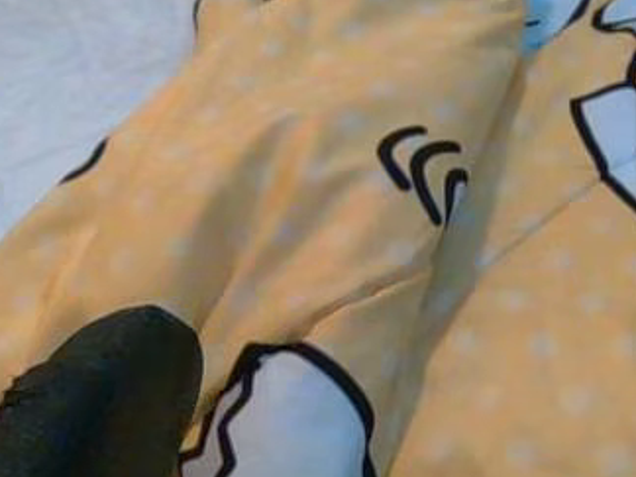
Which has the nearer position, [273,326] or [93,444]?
[93,444]

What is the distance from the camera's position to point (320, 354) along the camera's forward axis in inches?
11.11

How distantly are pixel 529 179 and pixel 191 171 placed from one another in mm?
146

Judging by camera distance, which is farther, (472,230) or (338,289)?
(472,230)

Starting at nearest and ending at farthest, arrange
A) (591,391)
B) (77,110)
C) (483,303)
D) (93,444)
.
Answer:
1. (93,444)
2. (591,391)
3. (483,303)
4. (77,110)

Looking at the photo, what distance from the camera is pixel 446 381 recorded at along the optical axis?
293 mm

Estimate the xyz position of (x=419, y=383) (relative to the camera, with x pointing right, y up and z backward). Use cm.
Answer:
(3.8, -5.4, -29.5)

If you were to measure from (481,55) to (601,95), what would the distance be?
0.215ft

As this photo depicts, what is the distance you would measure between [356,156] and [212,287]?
7.5cm

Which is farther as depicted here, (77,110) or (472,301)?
(77,110)

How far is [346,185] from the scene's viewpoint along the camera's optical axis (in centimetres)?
30.8

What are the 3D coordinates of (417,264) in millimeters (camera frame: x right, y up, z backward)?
(37, -10, -298)

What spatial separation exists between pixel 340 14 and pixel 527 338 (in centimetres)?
19.6

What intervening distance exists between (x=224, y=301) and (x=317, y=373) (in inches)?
1.93

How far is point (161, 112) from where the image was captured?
0.383 m

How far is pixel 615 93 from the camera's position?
0.390m

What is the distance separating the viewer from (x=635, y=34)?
42.6 cm

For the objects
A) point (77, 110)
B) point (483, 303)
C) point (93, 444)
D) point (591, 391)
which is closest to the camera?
point (93, 444)

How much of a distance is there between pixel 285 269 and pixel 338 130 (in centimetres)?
6.3

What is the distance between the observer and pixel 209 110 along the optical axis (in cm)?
36.4

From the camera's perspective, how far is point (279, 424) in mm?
277

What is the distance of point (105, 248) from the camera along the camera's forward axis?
13.30 inches

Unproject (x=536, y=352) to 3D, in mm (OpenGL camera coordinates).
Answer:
(81, -42, -290)
